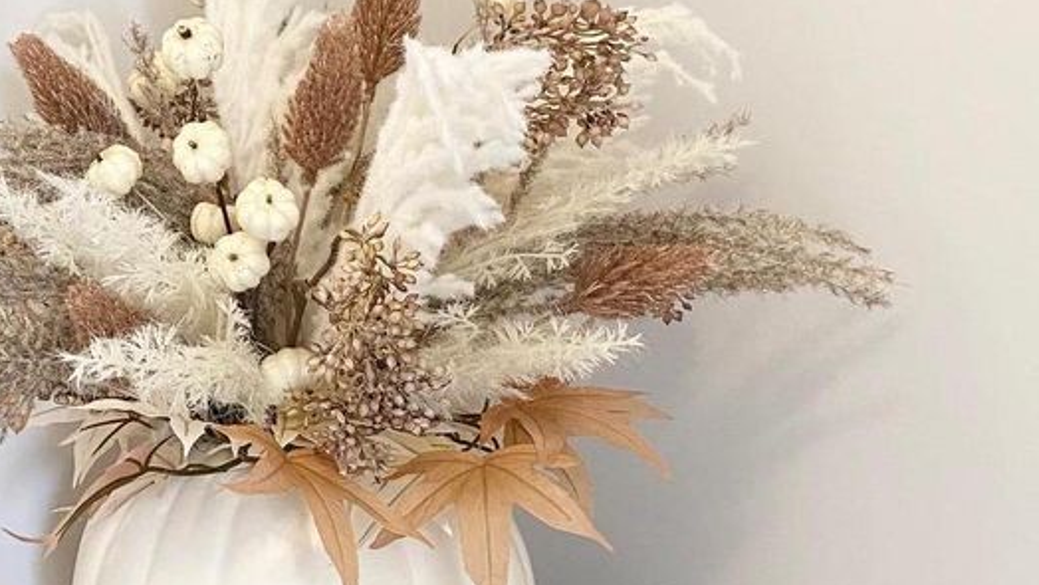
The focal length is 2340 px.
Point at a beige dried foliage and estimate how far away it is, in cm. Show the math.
Position in the image: (752, 252)
Edges: (585, 225), (891, 276)
Size in the image = √((891 − 585)² + (276 − 225)²) = 310 px
Physical size ≈ 14.9 cm
Distance from the camera = focal length × physical size ÷ size in the image = 2340 × 14.9 ÷ 310 = 112.5 cm
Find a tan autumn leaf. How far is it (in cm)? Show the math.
Position in the image: (490, 506)
Edges: (401, 492), (597, 530)
Size in the image = √((597 − 401)² + (530 − 492)²) = 200 px
Physical size ≈ 9.3 cm
Distance from the camera = focal length × physical size ÷ size in the image = 2340 × 9.3 ÷ 200 = 108.8 cm
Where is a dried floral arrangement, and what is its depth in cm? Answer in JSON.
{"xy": [302, 250], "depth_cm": 116.4}
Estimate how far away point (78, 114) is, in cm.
116.2
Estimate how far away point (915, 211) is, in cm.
120.5
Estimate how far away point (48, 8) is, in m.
1.329
